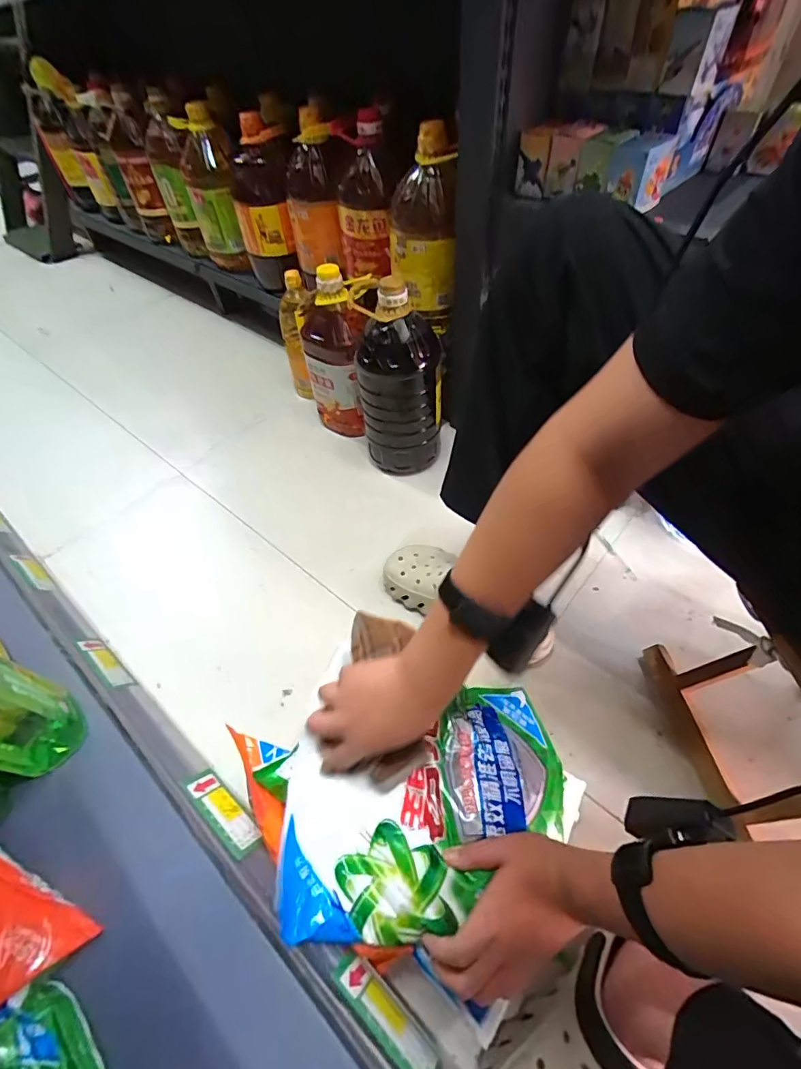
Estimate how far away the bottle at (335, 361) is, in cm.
93.8
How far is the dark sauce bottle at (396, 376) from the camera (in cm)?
84.1
